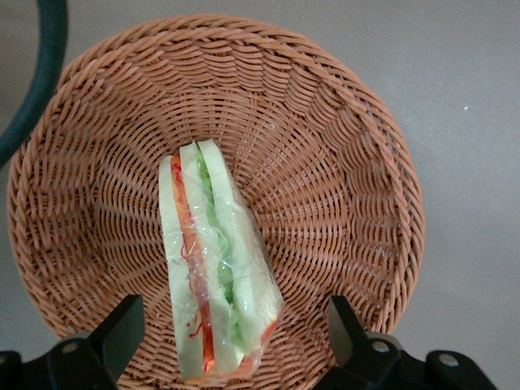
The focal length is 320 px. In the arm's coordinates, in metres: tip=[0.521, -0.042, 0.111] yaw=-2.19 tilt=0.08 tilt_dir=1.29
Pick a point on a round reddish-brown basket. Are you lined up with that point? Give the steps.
Round reddish-brown basket: at (317, 153)
Where the gripper would land: (239, 298)
Gap right in the image ≈ 0.048 m
Gap up in the image ≈ 0.070 m
Image right, in the arm's axes = (cos(yaw), sin(yaw)) = (cos(-2.19), sin(-2.19)) = (-0.580, -0.814)
Image up, in the arm's axes = (-sin(yaw), cos(yaw)) = (0.814, -0.580)
Move = gap right × image right + gap up × image up = 0.048 × (-0.580, -0.814) + 0.070 × (0.814, -0.580) = (0.029, -0.080) m
Goal = tip + move = (0.521, -0.042) + (0.029, -0.080) = (0.550, -0.122) m
Length of the move = √(0.029² + (-0.080)²) = 0.085 m
Lined up (within 0.02 m)? 0.085 ≥ 0.02, so no
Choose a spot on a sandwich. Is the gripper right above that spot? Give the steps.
Sandwich: at (224, 292)
Where the gripper would land: (239, 298)
Gap right in the image ≈ -0.008 m
Gap up in the image ≈ 0.001 m
Image right, in the arm's axes = (cos(yaw), sin(yaw)) = (cos(-2.19), sin(-2.19)) = (-0.580, -0.814)
Image up, in the arm's axes = (-sin(yaw), cos(yaw)) = (0.814, -0.580)
Move = gap right × image right + gap up × image up = -0.008 × (-0.580, -0.814) + 0.001 × (0.814, -0.580) = (0.005, 0.006) m
Goal = tip + move = (0.521, -0.042) + (0.005, 0.006) = (0.526, -0.036) m
Length of the move = √(0.005² + 0.006²) = 0.008 m
Lined up (within 0.02 m)? 0.008 < 0.02, so yes
